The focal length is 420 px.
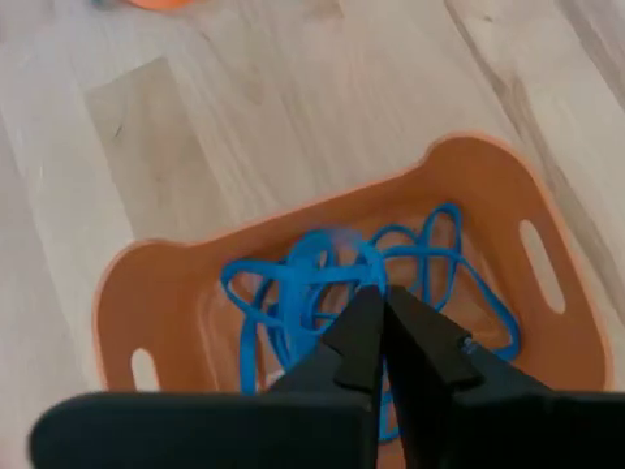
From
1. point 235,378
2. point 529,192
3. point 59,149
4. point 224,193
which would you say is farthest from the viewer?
point 59,149

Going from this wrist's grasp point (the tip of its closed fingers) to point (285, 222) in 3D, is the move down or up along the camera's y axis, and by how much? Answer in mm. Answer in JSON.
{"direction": "up", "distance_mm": 25}

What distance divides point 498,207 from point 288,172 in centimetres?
9.8

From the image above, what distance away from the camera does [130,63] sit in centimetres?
23.0

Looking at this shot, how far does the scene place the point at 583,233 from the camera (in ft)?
0.578

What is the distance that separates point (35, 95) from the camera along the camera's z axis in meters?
0.237

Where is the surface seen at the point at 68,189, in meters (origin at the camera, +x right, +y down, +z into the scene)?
(-0.124, -0.023, 0.224)

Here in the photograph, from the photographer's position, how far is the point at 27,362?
21.3cm

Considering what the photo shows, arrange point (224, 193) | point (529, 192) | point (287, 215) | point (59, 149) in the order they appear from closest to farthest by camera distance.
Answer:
1. point (529, 192)
2. point (287, 215)
3. point (224, 193)
4. point (59, 149)

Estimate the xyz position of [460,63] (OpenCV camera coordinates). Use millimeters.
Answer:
(71, -82, 198)

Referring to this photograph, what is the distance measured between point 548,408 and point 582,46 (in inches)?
8.39

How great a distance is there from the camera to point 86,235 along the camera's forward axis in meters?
0.218

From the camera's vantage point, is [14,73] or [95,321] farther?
[14,73]

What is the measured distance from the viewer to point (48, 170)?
0.228 m

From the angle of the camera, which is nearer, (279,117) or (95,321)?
(95,321)

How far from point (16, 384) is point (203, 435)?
0.748ft

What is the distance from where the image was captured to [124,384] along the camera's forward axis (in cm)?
14.8

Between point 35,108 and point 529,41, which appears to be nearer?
point 529,41

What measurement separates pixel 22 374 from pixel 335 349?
0.208 meters

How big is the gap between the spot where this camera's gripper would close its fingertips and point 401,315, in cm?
2.3

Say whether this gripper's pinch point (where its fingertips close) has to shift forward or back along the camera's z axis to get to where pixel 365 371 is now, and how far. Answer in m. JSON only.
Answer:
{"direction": "back", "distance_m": 0.045}

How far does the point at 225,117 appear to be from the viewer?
0.706 feet

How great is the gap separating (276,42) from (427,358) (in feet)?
0.632

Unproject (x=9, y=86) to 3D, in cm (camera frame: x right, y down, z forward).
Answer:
(-16.3, -8.0, 24.0)

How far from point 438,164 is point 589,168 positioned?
0.266 feet

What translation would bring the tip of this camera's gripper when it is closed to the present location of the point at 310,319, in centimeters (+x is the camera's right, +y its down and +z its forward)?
(-1.9, 1.6, 6.9)

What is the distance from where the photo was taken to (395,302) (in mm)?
93
